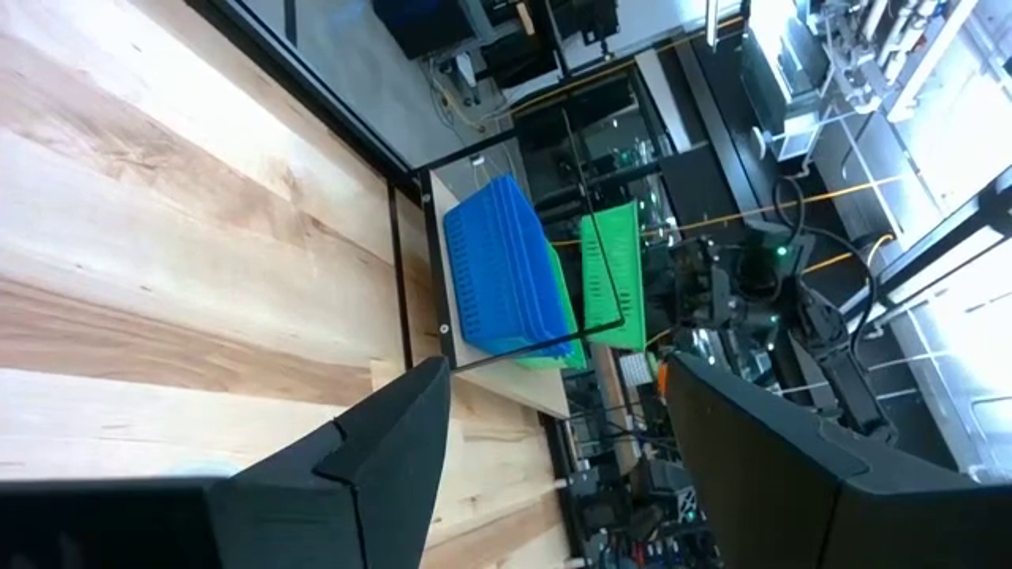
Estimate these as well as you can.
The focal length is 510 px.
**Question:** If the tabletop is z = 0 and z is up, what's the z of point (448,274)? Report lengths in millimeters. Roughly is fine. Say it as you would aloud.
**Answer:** Forty-nine millimetres

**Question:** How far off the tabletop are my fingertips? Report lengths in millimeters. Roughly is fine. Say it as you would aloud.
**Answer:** One hundred seventy-five millimetres

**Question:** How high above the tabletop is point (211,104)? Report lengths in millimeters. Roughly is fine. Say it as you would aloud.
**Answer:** Zero millimetres

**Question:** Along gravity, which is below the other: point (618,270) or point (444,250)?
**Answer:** Point (444,250)

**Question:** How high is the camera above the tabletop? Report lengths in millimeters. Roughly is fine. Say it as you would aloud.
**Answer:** One hundred ninety-six millimetres

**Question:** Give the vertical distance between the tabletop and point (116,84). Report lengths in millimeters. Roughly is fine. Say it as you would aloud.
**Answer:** Zero millimetres

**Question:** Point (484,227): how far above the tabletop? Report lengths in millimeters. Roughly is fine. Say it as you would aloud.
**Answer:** Ninety-one millimetres

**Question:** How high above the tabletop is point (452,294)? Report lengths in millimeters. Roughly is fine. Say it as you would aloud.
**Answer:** Forty-nine millimetres

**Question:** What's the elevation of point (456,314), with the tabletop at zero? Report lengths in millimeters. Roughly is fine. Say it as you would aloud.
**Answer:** Forty-nine millimetres

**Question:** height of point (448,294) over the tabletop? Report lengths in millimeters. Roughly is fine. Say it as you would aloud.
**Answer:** Forty-eight millimetres

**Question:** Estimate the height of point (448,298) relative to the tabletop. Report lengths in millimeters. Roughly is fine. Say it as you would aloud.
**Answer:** Forty-seven millimetres

